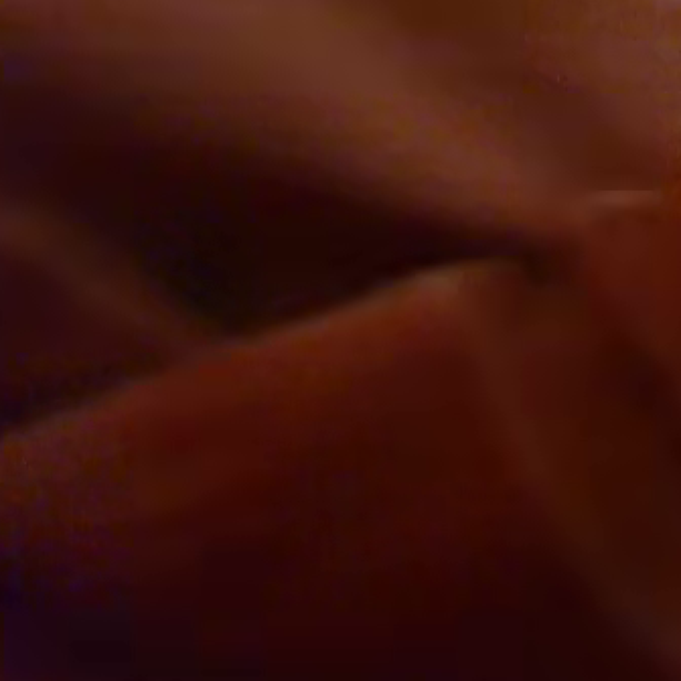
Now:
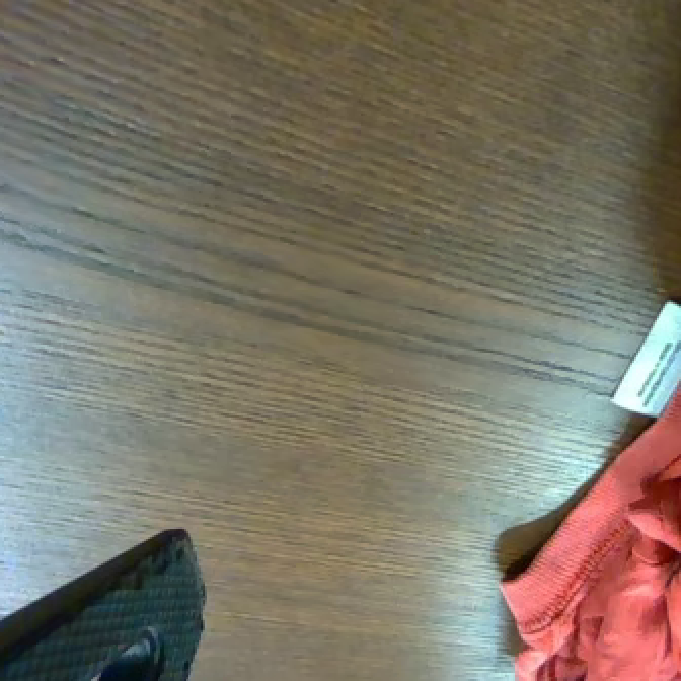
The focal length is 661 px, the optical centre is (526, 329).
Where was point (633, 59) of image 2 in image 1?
out of view
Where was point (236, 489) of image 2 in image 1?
out of view
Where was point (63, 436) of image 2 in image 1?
out of view
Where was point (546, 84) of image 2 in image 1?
out of view
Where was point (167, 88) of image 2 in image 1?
out of view
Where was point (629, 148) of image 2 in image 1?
out of view
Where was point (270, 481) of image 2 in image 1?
out of view
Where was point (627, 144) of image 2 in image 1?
out of view
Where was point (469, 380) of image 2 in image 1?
out of view
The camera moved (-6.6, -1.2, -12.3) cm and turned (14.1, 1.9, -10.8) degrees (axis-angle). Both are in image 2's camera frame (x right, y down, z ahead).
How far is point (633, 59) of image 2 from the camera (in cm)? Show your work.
Match in image 1: out of view, so can't triangulate
Depth by eye ≈ 14.2 cm
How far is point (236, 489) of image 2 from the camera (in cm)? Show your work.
Match in image 1: out of view, so can't triangulate
Depth by eye ≈ 17.8 cm
